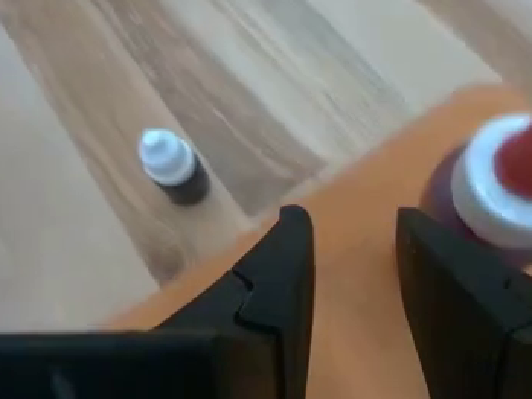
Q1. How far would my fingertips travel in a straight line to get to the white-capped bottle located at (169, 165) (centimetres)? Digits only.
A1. 9.0

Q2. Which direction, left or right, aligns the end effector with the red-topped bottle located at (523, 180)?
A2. right

